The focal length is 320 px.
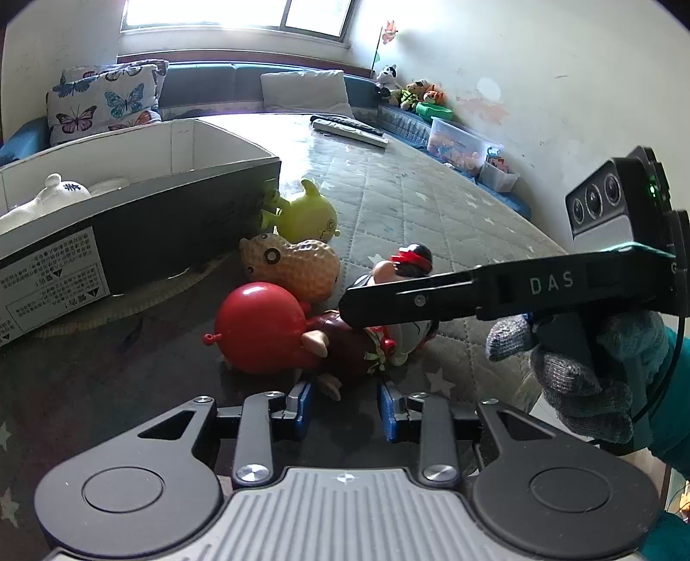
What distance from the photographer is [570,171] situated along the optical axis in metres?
1.427

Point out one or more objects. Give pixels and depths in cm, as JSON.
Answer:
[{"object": "quilted table cover", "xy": [421, 203], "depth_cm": 41.0}, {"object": "open cardboard box", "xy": [142, 225], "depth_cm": 15.9}, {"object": "tan peanut-shaped toy", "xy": [293, 266], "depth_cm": 19.0}, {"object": "doll", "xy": [404, 263], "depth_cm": 17.8}, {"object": "red round toy", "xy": [259, 326], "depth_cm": 14.3}, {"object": "remote control", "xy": [349, 130], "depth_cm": 57.5}]

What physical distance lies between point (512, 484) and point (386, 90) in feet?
8.596

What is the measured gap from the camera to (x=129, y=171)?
27.3 centimetres

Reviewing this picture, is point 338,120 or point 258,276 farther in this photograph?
point 338,120

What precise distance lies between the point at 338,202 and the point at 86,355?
0.291 meters

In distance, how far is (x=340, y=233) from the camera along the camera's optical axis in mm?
301

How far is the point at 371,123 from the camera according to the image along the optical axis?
84.73 inches

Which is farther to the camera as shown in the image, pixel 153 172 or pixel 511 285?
pixel 153 172

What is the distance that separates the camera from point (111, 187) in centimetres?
25.4

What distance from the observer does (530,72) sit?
1353 millimetres

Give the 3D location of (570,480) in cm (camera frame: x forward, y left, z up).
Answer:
(4.9, -4.8, -3.8)

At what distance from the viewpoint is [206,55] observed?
1514mm

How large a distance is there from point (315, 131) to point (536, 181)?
167.2 cm

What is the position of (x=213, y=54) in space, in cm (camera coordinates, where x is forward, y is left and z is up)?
(154.1, 92.2, 169.6)

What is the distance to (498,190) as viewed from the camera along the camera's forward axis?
5.489 ft

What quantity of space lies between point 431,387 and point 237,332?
0.126 m
